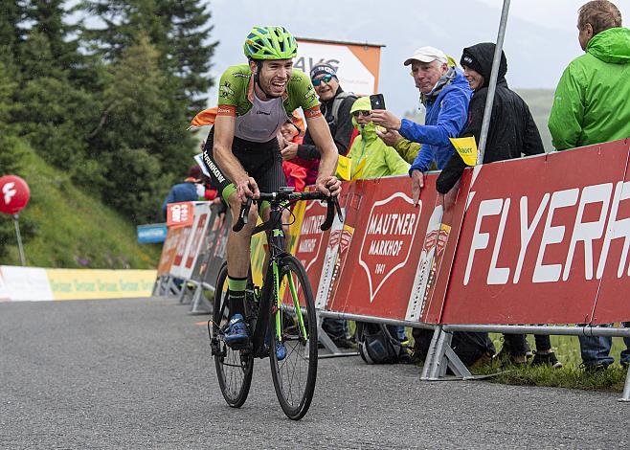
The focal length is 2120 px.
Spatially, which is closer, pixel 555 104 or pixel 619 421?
pixel 619 421

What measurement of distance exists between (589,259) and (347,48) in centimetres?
2629

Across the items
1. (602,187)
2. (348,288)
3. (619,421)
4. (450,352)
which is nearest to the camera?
(619,421)

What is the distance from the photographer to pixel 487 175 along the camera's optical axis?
1448 centimetres

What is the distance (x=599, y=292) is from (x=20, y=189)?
5138 cm

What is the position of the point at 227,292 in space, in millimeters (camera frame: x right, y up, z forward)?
(-550, -424, 13331)

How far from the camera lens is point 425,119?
1654cm

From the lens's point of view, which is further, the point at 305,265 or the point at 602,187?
the point at 305,265

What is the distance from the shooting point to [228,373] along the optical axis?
43.8ft

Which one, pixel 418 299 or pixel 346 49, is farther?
pixel 346 49

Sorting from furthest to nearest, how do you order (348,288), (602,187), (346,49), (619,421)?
(346,49)
(348,288)
(602,187)
(619,421)

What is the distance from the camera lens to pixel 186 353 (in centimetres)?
1983

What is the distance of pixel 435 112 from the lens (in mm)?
16338

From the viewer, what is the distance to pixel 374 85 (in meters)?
38.6

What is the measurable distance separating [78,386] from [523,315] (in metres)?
3.73

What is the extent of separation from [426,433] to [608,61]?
4.24 meters

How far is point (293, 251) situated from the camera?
2115 centimetres

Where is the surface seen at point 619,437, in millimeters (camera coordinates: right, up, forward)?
(1406, -978, 9785)

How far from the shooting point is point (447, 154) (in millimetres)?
16277

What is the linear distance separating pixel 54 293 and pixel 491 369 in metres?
38.6

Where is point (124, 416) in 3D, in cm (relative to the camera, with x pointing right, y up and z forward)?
(-111, -111, 1238)

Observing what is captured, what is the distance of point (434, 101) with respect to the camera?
16677mm

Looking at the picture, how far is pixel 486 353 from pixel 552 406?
11.7 feet
